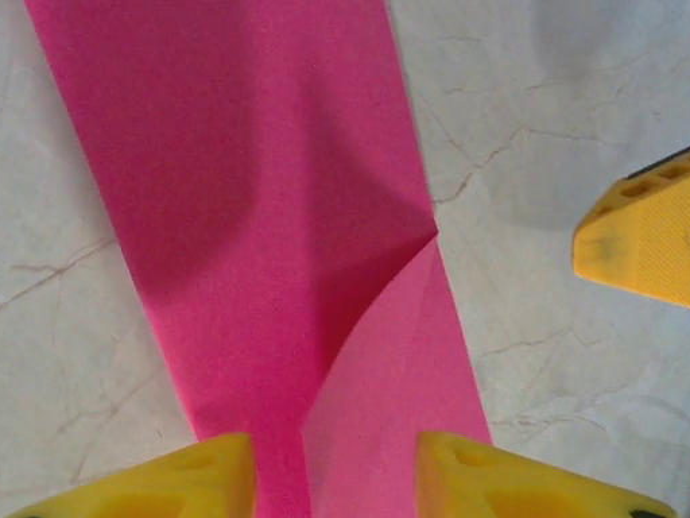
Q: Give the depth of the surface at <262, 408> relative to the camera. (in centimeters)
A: 12.2 centimeters from the camera.
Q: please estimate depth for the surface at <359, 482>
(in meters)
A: About 0.143 meters.
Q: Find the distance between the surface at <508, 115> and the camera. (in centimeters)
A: About 19.8 centimeters.
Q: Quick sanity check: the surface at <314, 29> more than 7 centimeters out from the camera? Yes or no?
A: Yes
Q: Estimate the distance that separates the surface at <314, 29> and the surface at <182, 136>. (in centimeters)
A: Roughly 4.9 centimeters in a straight line.
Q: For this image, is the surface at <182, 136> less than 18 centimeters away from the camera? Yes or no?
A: Yes
